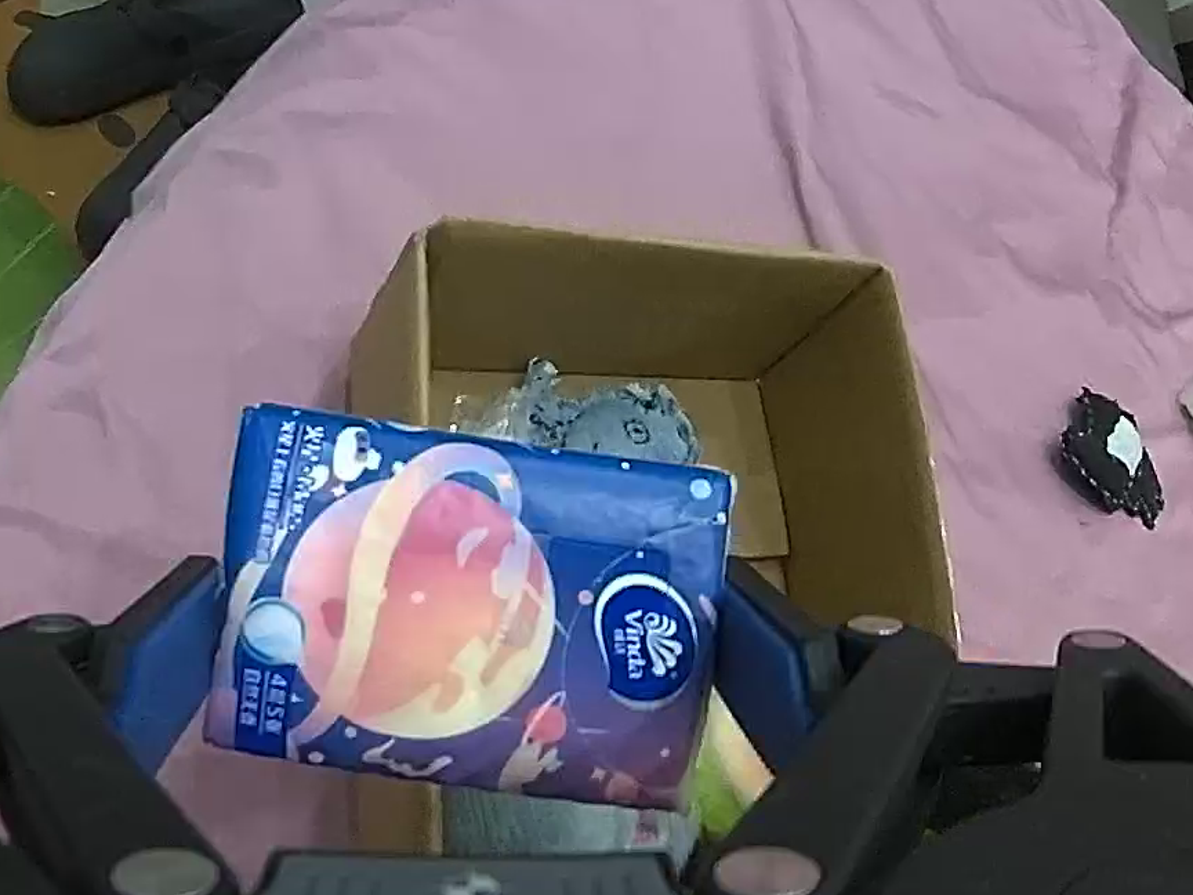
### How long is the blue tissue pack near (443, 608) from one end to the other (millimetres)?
about 66 millimetres

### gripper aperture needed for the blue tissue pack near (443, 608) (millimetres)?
about 47 millimetres

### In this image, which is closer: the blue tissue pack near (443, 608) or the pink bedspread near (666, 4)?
the blue tissue pack

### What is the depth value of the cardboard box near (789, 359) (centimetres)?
about 36.5 centimetres

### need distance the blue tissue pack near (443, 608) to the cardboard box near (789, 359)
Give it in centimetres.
about 26.4 centimetres

